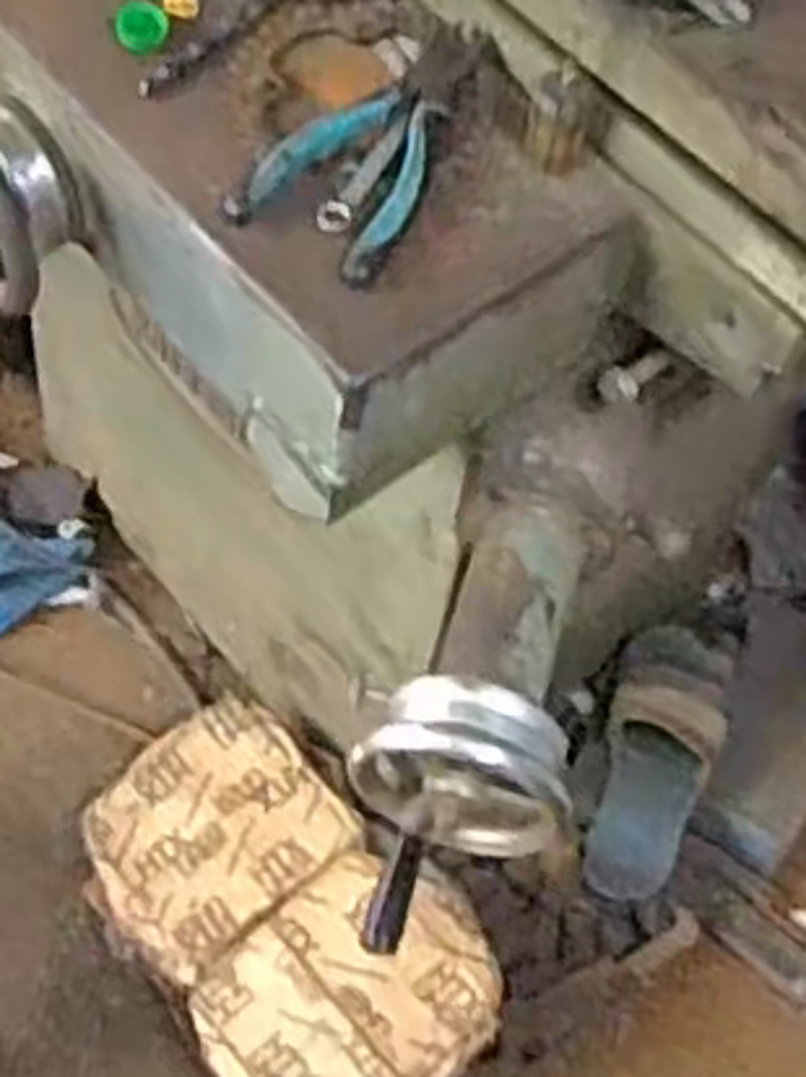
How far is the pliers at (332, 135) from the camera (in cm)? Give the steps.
Opposite edges: (469, 39), (345, 282)
True span across the view ≈ 15.9 cm
Apparent span = √((469 − 345)² + (282 − 39)²) = 273 px
Focal length ≈ 1550 px
Distance = focal length × true span / apparent span = 1550 × 15.9 / 273 = 90.3 cm
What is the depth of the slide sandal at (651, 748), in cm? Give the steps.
Opposite edges: (686, 624), (631, 905)
True span across the view ≈ 28.9 cm
Apparent span = √((686 − 631)² + (905 − 624)²) = 286 px
Distance = focal length × true span / apparent span = 1550 × 28.9 / 286 = 156.6 cm
